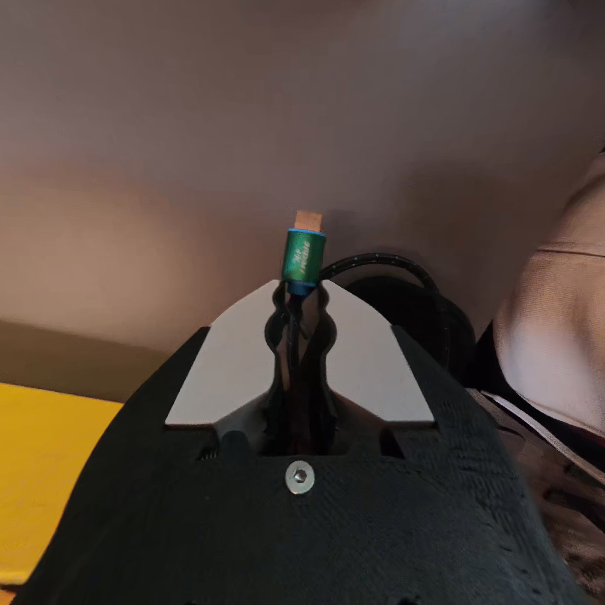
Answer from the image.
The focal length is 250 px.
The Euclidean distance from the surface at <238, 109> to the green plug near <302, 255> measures 10cm.
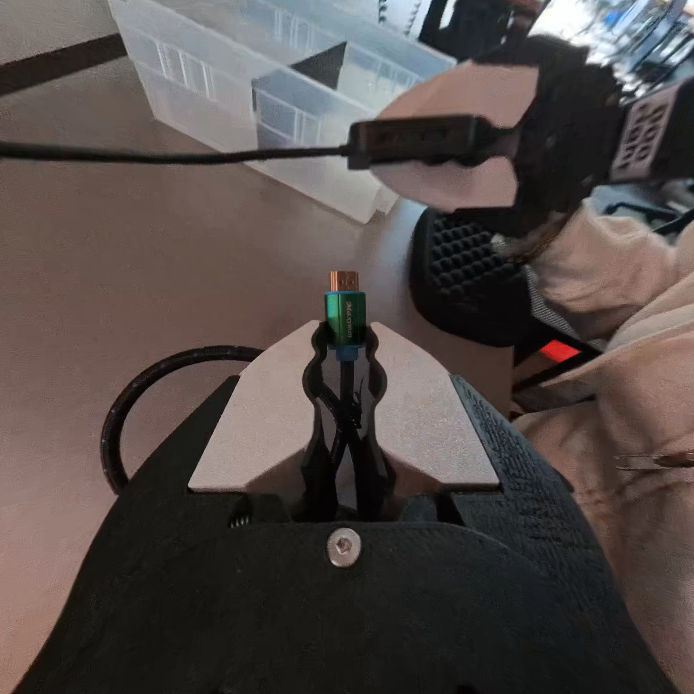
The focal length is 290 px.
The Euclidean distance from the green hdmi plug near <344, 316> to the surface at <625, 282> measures 30cm.
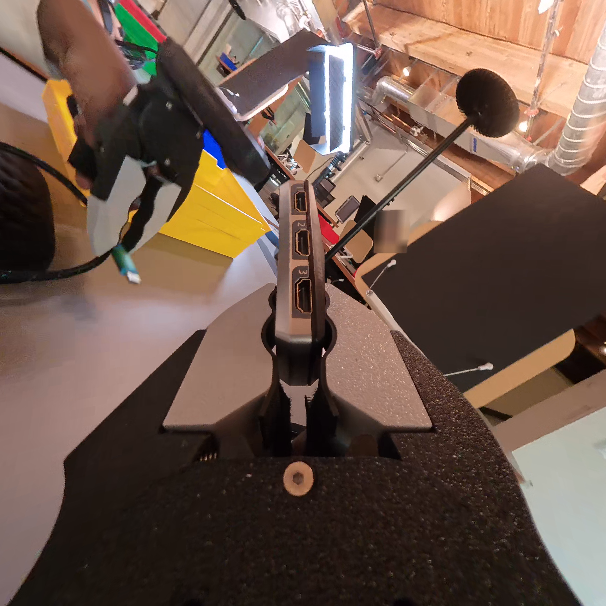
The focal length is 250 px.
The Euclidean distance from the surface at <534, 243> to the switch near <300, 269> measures 58cm.
